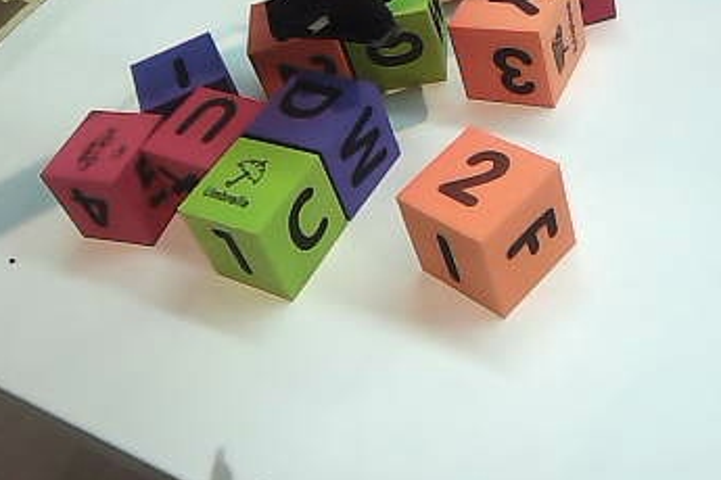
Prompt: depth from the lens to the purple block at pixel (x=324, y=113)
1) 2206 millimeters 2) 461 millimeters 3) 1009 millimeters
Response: 2

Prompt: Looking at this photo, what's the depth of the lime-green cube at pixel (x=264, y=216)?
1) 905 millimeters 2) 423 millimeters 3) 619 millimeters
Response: 2

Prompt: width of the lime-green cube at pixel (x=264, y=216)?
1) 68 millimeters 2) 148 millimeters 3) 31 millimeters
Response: 1

